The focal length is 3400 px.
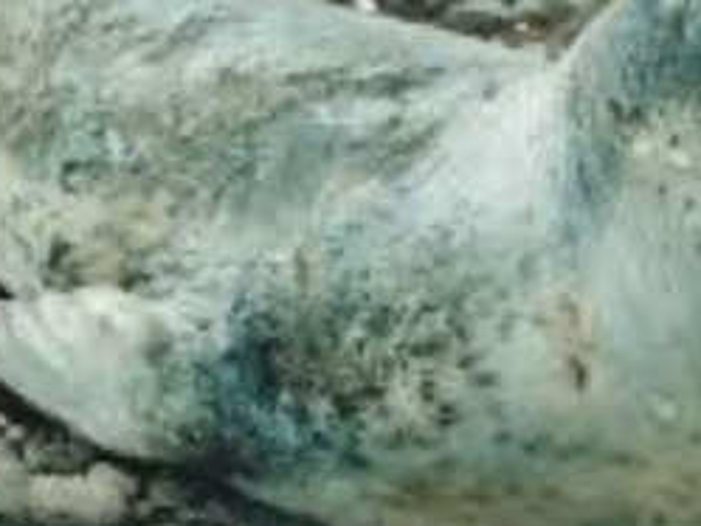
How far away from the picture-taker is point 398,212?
4281mm

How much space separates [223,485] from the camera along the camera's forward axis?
4.47m

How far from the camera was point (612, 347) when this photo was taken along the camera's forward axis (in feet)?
13.1

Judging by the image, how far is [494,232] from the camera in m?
4.14

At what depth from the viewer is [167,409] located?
4443mm

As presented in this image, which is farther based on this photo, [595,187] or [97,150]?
[97,150]

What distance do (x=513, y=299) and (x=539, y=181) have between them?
156mm

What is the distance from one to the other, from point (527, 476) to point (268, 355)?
0.43 metres

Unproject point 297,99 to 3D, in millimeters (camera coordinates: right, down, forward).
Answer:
(-73, -222, 4613)

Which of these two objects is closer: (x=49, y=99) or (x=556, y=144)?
(x=556, y=144)

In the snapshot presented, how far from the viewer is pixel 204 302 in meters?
4.46

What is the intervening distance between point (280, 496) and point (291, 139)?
50 centimetres

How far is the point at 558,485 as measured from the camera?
4.09 m

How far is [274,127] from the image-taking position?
15.0ft

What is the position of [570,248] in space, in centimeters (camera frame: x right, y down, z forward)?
(26, -2, 405)

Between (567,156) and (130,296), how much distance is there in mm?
767

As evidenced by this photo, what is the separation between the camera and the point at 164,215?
465cm

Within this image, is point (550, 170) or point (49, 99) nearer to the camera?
point (550, 170)

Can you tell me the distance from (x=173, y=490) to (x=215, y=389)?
20 cm

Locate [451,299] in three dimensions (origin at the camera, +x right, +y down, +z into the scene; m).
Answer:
(0.12, 0.04, 4.14)

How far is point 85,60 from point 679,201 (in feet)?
4.21
